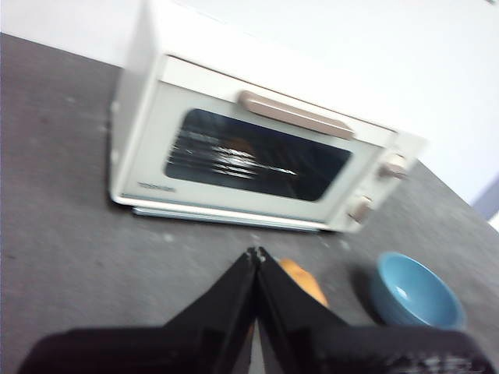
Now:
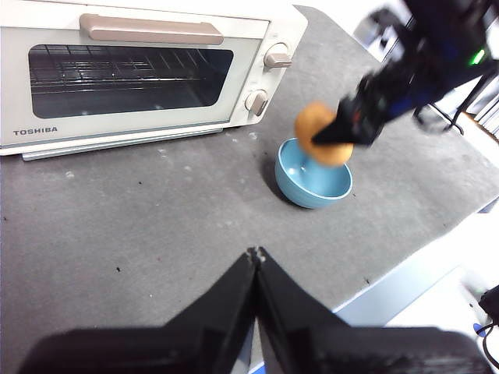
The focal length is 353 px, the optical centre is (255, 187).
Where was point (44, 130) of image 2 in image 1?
[163, 188]
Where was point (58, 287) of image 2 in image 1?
hidden
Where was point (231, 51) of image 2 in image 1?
[349, 152]
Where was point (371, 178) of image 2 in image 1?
[475, 325]
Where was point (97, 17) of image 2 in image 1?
[255, 95]
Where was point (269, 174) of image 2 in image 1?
[360, 288]
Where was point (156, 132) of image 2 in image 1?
[254, 216]
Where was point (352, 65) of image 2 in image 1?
[443, 202]
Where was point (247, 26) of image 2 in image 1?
[373, 132]
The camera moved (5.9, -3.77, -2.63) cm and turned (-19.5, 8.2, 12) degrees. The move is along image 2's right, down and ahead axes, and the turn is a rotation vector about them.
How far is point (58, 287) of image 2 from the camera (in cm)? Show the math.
In image 1: hidden, so can't triangulate
Depth ≈ 33.7 cm
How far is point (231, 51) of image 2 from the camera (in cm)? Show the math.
In image 1: (349, 152)
Lens distortion: small
Without the rotation = (349, 152) rotated by (19.5, -8.2, -12) degrees = (280, 9)
Parallax in x = 280 − 231 = 49 px
Pixels from centre = 280 − 255 = 25 px
Depth = (focal length × move right − pixels from centre × move ahead) ÷ parallax = (353 × 5.9 − 25 × (-2.63)) ÷ 49 = (2082.7 − (-65.75)) ÷ 49 = 2148.45 ÷ 49 = 43.8 cm
